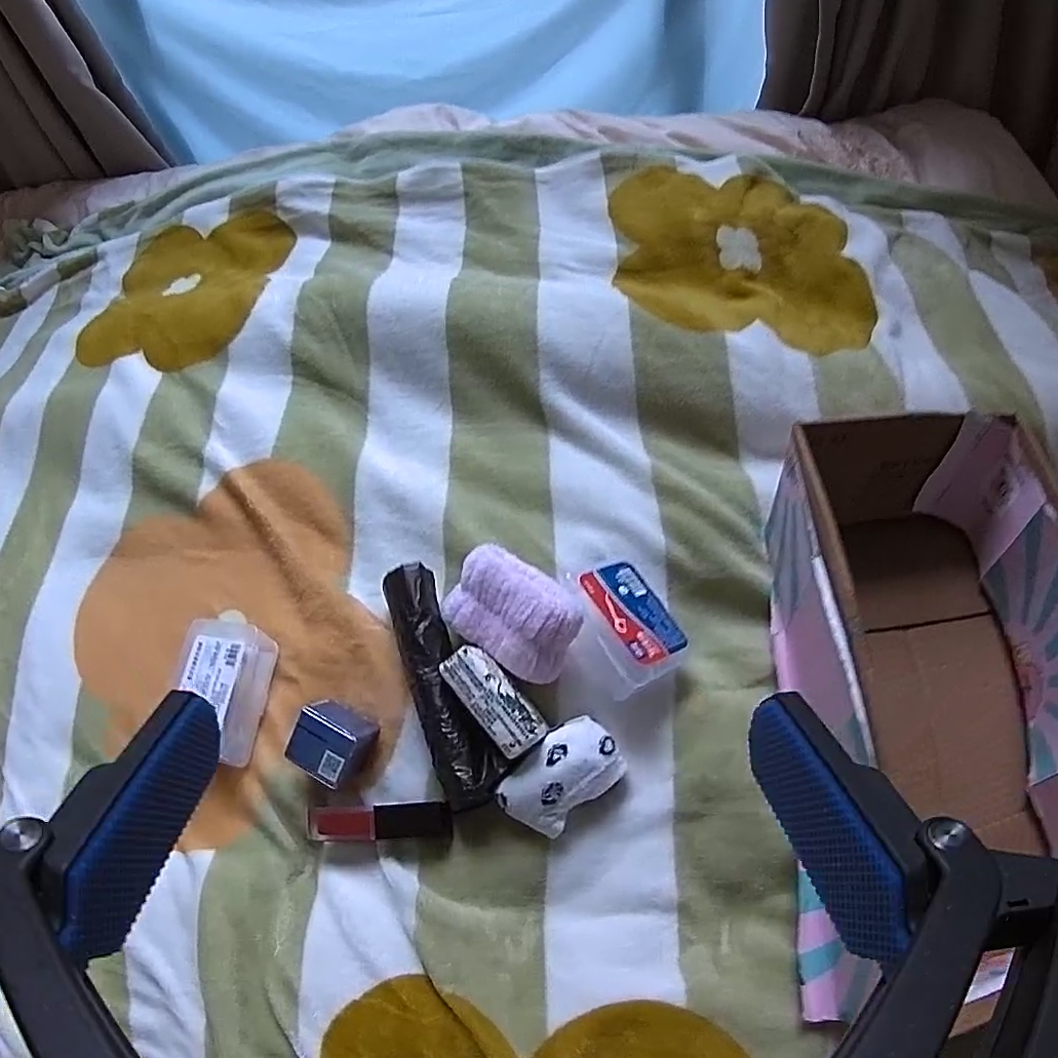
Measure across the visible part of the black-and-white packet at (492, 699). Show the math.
True size: about 6.4 cm
Edges: (454, 653), (532, 747)
Apparent size = sqrt((532 - 454)^2 + (747 - 653)^2) = 122 px
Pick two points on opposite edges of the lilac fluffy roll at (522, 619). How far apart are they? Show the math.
True size: about 7.5 cm
Edges: (457, 582), (570, 647)
Apparent size = sqrt((570 - 457)^2 + (647 - 582)^2) = 130 px
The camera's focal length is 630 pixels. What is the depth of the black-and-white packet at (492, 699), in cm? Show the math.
Distance = focal length * true size / apparent size = 630 * 6.4 / 122 = 33.0 cm
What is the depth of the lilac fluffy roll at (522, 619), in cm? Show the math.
Distance = focal length * true size / apparent size = 630 * 7.5 / 130 = 36.3 cm
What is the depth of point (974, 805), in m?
0.254
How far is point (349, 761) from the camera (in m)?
0.326
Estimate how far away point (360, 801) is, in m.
0.337
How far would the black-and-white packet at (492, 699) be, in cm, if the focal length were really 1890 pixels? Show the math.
Distance = focal length * true size / apparent size = 1890 * 6.4 / 122 = 99.1 cm
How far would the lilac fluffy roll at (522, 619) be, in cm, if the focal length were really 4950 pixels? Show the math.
Distance = focal length * true size / apparent size = 4950 * 7.5 / 130 = 285.6 cm
